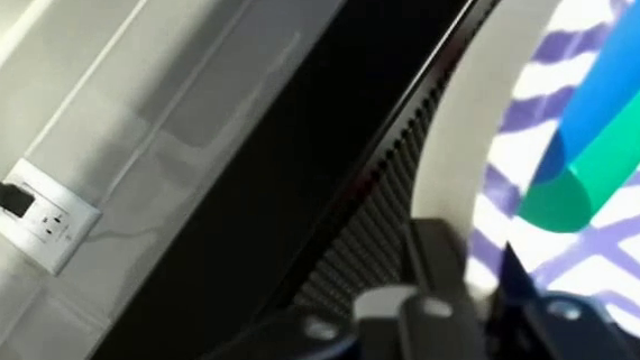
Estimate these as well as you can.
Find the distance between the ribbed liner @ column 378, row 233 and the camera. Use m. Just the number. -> 0.347
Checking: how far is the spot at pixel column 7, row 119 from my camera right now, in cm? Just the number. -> 80.7
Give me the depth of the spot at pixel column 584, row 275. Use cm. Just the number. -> 23.5
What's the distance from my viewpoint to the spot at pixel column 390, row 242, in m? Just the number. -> 0.359
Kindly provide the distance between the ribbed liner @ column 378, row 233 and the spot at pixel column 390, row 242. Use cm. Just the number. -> 1.5
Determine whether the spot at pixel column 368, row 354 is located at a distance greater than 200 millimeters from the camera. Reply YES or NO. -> NO.
